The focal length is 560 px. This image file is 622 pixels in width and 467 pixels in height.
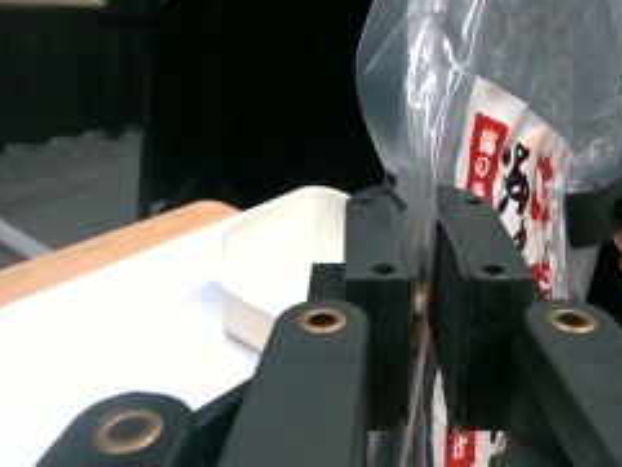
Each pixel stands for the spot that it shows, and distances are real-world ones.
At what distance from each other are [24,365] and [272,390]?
394 mm

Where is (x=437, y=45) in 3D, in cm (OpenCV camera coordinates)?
(2.5, -3.8, 11.1)

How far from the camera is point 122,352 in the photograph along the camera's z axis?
0.426 m

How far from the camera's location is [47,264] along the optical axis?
53.6 centimetres

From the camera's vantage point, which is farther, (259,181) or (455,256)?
(259,181)

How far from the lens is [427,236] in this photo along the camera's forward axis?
3.84 inches

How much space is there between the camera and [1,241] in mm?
1758

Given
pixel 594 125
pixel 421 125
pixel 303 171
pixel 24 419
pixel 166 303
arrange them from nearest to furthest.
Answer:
pixel 421 125 → pixel 594 125 → pixel 24 419 → pixel 166 303 → pixel 303 171

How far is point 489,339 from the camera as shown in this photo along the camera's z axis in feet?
0.260

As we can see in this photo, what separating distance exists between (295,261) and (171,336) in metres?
0.137

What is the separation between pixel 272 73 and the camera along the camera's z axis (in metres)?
1.342

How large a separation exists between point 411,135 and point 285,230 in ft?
1.314

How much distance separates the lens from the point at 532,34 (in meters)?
0.133

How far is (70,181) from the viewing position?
2260 millimetres

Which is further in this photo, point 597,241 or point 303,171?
point 303,171

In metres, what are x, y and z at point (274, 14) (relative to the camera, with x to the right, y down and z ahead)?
(-0.075, -0.488, 1.289)

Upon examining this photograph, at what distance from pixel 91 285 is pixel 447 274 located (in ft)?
1.505

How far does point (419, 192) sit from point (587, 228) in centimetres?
12.5

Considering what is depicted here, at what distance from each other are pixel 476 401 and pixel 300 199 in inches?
16.89

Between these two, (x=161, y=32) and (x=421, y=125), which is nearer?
(x=421, y=125)

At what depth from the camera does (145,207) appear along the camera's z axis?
1669 mm

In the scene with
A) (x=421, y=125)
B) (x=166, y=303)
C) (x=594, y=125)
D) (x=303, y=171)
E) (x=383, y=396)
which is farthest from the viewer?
(x=303, y=171)

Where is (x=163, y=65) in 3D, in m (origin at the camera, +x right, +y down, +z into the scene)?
(-0.359, -0.415, 1.464)
